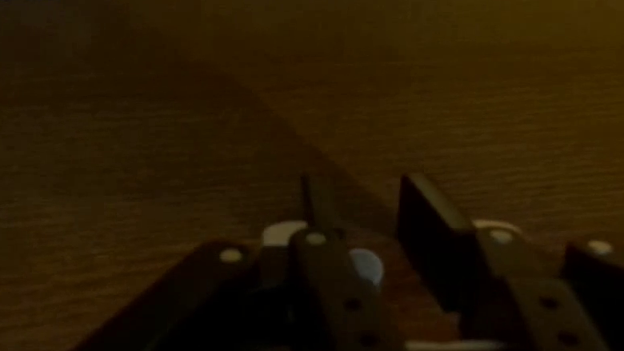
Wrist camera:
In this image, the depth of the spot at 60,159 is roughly 191 millimetres.
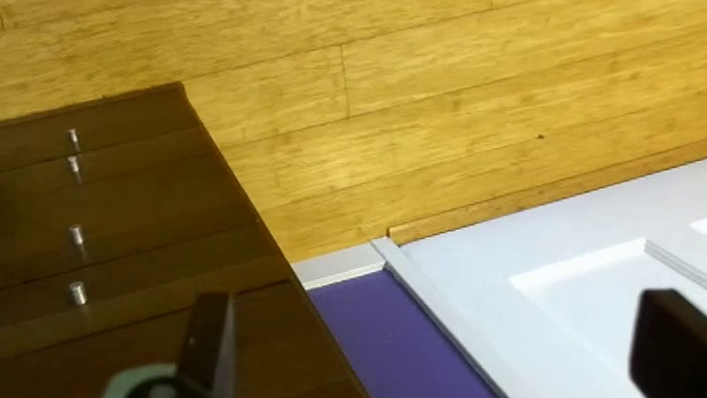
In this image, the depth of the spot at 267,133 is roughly 1354 millimetres.
